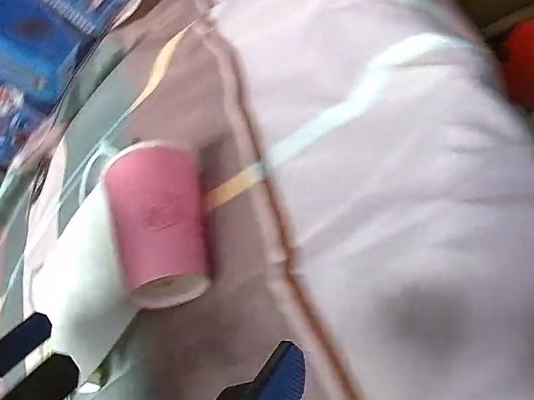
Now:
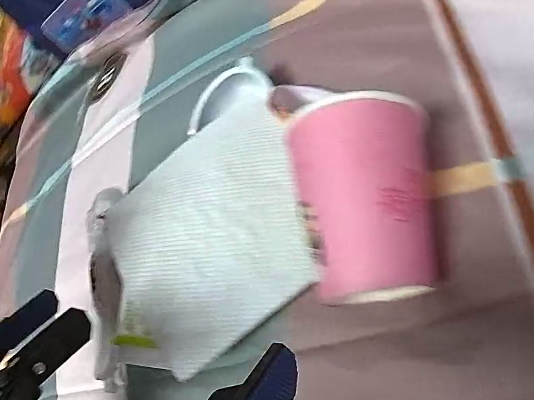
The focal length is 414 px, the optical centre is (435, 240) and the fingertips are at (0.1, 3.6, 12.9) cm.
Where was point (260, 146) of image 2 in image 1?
[104, 207]
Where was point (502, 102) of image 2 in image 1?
[259, 116]
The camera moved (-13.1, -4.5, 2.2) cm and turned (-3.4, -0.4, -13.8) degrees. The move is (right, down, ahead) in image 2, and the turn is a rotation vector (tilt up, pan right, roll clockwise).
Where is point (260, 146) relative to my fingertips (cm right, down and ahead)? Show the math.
Same point in image 1: (104, 207)
Lens distortion: too large to triangulate
Depth by eye: about 22.3 cm
Right of the camera: about -10.3 cm
Down from the camera: about -5.5 cm
Offset = (right, down, depth) - fingertips = (-10.3, -5.5, 22.3) - (0.1, 3.6, 12.9) = (-10.4, -9.1, 9.4) cm
Between the fingers? no
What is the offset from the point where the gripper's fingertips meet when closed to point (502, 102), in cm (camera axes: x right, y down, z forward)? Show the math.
Same point in image 1: (259, 116)
Lens distortion: too large to triangulate
Depth by eye: about 22.6 cm
Right of the camera: about 3.8 cm
Down from the camera: about -7.9 cm
Offset = (right, down, depth) - fingertips = (3.8, -7.9, 22.6) - (0.1, 3.6, 12.9) = (3.7, -11.5, 9.7) cm
Between the fingers? no
